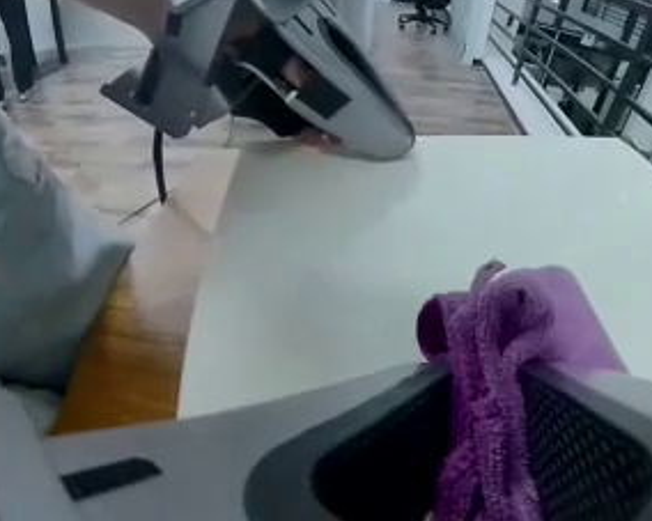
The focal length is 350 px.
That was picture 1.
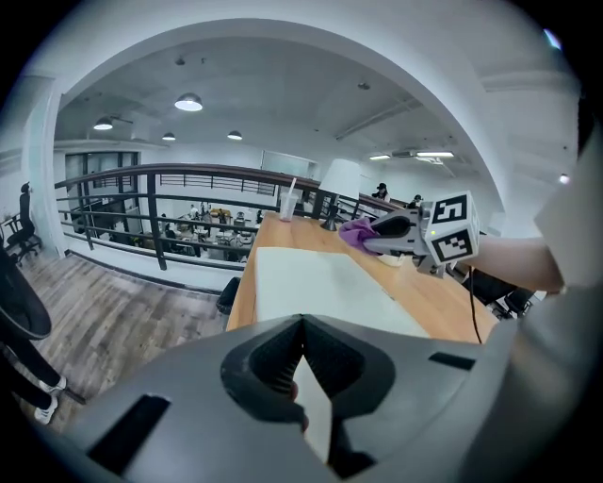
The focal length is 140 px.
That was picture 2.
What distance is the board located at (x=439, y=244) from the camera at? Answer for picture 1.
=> 170 mm.
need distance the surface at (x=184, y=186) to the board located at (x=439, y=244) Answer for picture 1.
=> 243 mm.
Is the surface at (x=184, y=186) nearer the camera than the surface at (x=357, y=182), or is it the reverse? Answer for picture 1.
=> The surface at (x=357, y=182).
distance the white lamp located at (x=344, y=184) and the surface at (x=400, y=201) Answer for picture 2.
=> 6050 mm.
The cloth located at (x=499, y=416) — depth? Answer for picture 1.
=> 91 mm.
